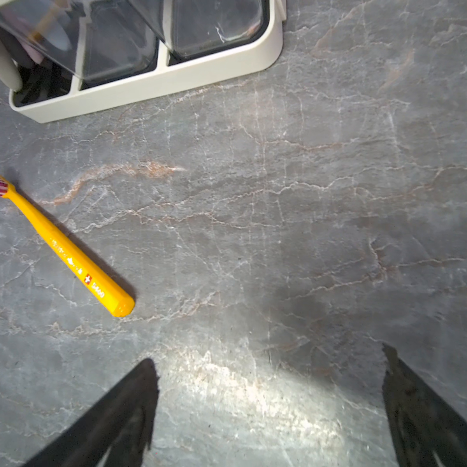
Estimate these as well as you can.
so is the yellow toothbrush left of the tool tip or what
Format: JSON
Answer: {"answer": true}
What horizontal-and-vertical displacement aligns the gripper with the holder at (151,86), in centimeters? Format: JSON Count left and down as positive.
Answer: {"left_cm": 8.4, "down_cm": -8.8}
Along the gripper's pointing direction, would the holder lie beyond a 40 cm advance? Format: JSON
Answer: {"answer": false}
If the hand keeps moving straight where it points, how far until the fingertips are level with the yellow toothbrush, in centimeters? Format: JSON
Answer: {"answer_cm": 10.0}
